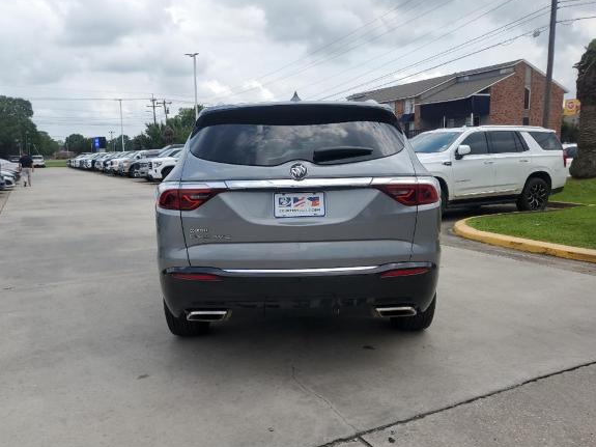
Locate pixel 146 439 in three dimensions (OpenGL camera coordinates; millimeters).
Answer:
(-784, -1117, -2861)

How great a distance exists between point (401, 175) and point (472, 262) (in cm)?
396

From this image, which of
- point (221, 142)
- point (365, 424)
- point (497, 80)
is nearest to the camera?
point (365, 424)

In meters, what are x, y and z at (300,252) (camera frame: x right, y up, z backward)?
(0.01, -0.18, -3.35)

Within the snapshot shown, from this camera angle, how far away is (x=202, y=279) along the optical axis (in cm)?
340

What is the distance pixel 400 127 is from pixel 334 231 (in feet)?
3.39

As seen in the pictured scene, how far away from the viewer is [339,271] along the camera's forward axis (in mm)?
3344

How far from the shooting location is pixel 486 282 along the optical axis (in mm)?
5995

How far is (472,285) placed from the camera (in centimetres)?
586

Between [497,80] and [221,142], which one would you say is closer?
[221,142]

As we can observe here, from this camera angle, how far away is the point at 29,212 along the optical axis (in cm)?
1403

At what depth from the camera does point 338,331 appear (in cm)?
447

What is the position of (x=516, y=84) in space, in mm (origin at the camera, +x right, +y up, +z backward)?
(17822, 11318, -45100)

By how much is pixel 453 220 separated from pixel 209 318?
8630 millimetres

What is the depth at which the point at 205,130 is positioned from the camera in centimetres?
377

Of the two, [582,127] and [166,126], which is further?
[166,126]

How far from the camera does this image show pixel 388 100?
51.7m

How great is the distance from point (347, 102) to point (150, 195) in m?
15.5

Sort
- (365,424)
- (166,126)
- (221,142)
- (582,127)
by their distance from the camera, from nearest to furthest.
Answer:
1. (365,424)
2. (221,142)
3. (582,127)
4. (166,126)

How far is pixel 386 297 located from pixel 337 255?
0.41 m

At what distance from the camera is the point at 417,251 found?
3.48 meters

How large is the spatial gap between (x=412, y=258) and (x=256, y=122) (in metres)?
1.35

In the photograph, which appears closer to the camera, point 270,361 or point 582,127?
point 270,361
